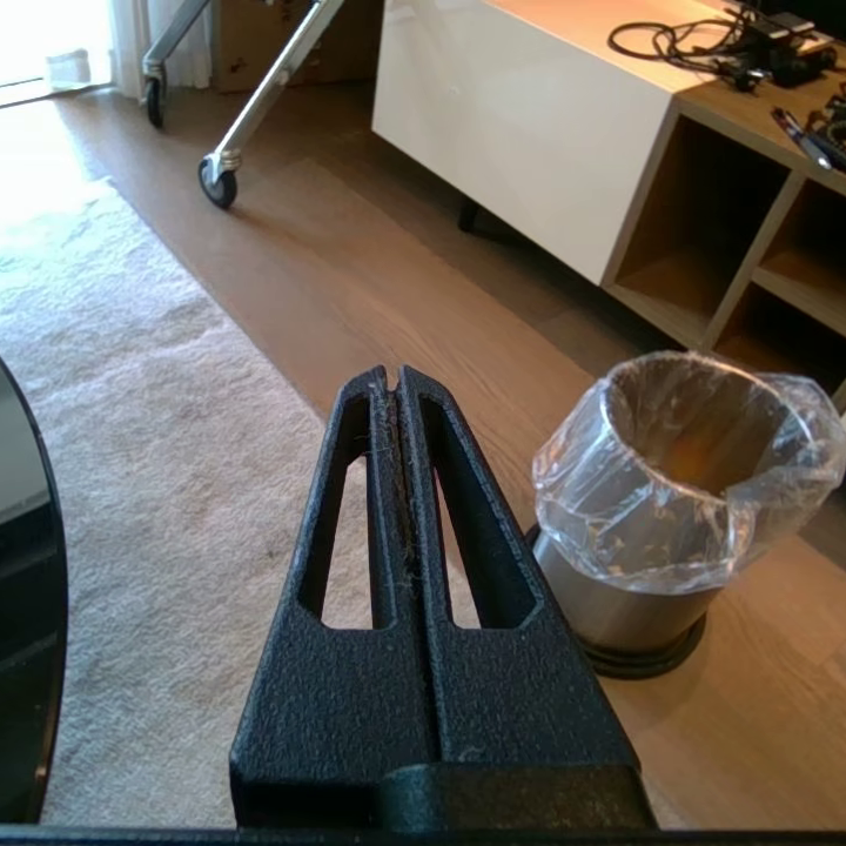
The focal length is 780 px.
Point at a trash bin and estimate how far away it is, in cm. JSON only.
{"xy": [679, 492], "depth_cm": 65.3}
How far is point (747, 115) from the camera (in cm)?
93.3
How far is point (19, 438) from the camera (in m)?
0.450
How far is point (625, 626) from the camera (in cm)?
84.2
